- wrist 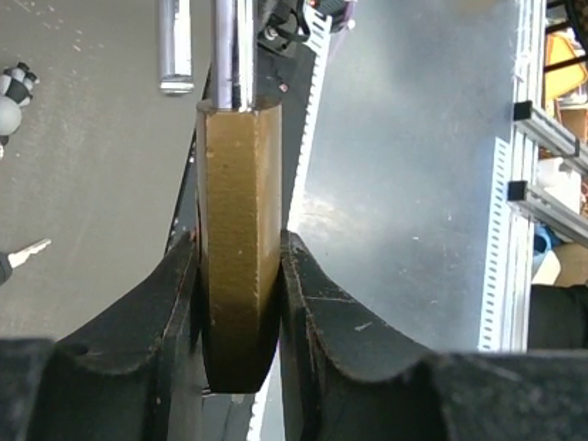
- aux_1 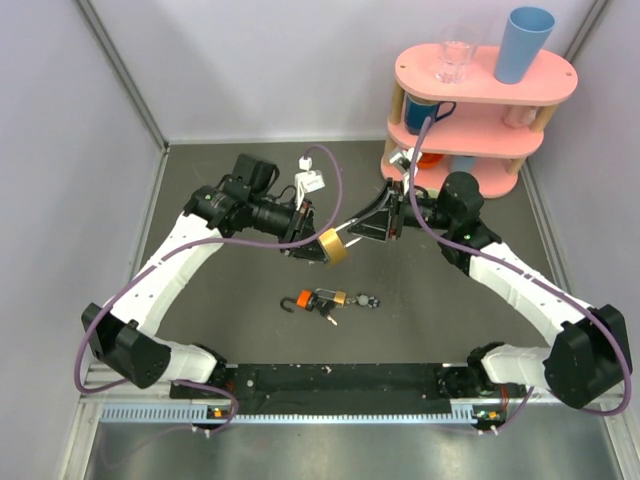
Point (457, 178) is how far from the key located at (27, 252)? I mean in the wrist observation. 0.54 m
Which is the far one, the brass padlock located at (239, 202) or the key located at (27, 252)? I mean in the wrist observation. the key
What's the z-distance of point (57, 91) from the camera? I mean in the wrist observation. 0.38 m
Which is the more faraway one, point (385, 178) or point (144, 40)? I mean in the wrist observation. point (385, 178)
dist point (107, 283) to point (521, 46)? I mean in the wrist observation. 0.75 m
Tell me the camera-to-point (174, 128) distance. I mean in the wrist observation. 0.45 m
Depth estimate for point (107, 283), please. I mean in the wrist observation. 0.41 m
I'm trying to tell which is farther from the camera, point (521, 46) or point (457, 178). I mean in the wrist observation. point (521, 46)
